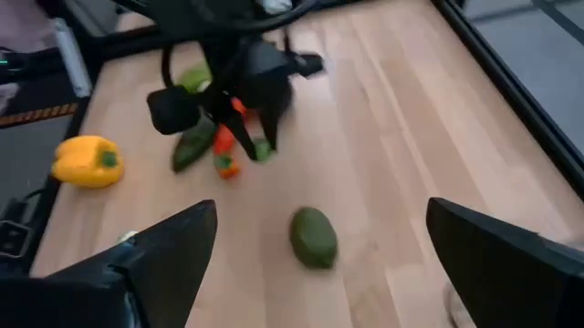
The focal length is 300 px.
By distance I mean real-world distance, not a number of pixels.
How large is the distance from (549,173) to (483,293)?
1.289 ft

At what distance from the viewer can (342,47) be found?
562 millimetres

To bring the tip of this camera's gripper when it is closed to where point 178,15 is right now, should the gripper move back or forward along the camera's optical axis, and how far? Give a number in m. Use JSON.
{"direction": "forward", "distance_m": 0.101}

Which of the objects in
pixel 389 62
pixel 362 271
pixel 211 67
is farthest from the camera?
pixel 389 62

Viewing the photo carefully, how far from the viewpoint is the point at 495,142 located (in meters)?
0.400

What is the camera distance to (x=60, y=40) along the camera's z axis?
58.8 cm

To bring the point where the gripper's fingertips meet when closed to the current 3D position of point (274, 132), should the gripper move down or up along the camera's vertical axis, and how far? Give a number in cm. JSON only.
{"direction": "up", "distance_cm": 5.6}

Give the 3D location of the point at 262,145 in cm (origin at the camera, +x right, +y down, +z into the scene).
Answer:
(-3.3, -2.4, 36.1)

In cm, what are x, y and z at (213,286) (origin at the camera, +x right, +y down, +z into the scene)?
(-9.2, 14.8, 35.8)

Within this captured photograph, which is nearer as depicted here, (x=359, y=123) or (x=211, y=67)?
(x=211, y=67)

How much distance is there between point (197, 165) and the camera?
0.464 metres

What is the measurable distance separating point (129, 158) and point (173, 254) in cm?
48.7

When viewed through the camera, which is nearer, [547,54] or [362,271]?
[362,271]

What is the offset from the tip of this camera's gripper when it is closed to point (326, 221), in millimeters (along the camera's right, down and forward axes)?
(31, 47, 231)

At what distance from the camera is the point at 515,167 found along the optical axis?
37.6 cm

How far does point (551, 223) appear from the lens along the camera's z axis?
333 mm

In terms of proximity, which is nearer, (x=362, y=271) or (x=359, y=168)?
(x=362, y=271)

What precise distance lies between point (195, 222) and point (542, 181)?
17.10 inches

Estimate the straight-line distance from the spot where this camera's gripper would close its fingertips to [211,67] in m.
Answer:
0.236

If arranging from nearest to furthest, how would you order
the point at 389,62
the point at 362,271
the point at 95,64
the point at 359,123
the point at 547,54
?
the point at 362,271, the point at 359,123, the point at 389,62, the point at 95,64, the point at 547,54

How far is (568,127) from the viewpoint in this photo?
50.99 inches

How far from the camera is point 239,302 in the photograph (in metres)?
0.343

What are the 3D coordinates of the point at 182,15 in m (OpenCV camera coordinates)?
(-0.077, -0.107, 0.210)

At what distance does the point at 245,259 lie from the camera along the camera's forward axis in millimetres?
370

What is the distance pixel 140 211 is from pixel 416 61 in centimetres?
51.0

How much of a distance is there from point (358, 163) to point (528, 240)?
350mm

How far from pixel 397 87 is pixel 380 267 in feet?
0.968
